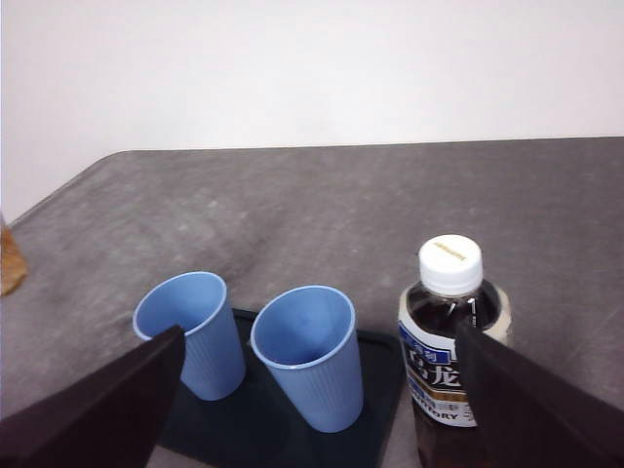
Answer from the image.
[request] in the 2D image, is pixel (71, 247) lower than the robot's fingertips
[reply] no
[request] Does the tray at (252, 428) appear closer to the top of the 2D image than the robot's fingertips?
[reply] no
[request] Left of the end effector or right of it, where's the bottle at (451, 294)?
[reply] right
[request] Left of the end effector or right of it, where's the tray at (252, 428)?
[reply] left
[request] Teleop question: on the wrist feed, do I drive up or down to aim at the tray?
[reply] down
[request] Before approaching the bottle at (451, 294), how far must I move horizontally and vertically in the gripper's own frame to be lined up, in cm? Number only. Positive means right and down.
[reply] [6.6, 3.8]
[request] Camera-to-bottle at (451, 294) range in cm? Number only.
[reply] 22.2
